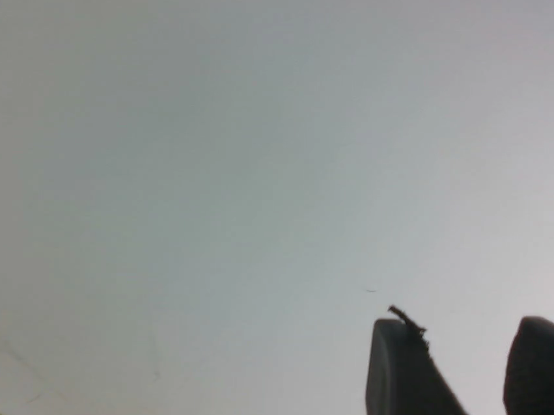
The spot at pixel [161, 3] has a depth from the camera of 518 mm.
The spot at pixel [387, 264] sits 658 mm from the camera.
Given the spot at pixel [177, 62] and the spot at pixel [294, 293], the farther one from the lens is the spot at pixel [294, 293].
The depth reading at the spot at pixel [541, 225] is 690 mm.
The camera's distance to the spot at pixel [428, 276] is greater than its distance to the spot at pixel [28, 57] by 172 mm.
